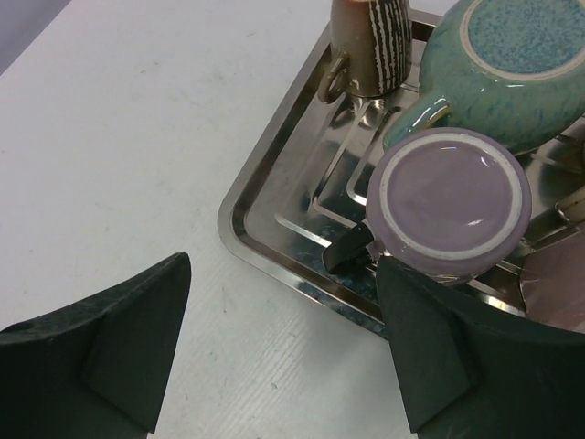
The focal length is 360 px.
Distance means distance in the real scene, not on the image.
How much distance lies between point [144, 351] and point [251, 116], point to point?
~26.3 cm
If I'm looking through this camera, how far away is point [392, 211]?
~19.1 cm
For this image, determine the depth of point [144, 351].
~10.3 cm
What is the depth value of point [205, 17]?
~37.9 cm
I'm wondering how far point [271, 38] is from point [117, 245].
~24.5 cm
between point [289, 373] and point [271, 38] which is further from camera
point [271, 38]
